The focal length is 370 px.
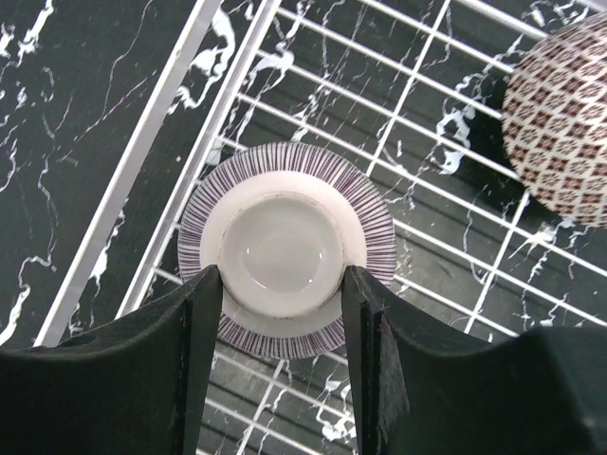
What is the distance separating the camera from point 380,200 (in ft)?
0.544

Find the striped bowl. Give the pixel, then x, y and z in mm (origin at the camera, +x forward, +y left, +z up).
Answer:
(285, 185), at (154, 8, 19)

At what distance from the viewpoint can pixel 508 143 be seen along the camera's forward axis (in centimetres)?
19.8

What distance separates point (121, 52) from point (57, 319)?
0.602 ft

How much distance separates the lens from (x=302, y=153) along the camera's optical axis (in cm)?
16.4

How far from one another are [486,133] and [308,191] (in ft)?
0.523

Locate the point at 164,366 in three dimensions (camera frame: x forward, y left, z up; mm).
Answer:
(76, 29, -28)

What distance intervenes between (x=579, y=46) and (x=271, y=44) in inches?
6.81

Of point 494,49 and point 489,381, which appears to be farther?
point 494,49

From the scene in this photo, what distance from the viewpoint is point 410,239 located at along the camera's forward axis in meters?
0.246

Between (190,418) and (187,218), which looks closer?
(190,418)

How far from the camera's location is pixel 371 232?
16.1 centimetres

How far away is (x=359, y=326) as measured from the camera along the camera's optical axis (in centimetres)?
10.6

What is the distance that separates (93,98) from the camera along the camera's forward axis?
24.8 cm

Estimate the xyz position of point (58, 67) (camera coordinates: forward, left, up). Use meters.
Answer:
(0.248, 0.166, 0.110)

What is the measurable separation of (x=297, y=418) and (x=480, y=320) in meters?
0.137

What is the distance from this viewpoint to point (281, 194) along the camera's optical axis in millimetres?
144

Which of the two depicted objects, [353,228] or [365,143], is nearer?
[353,228]
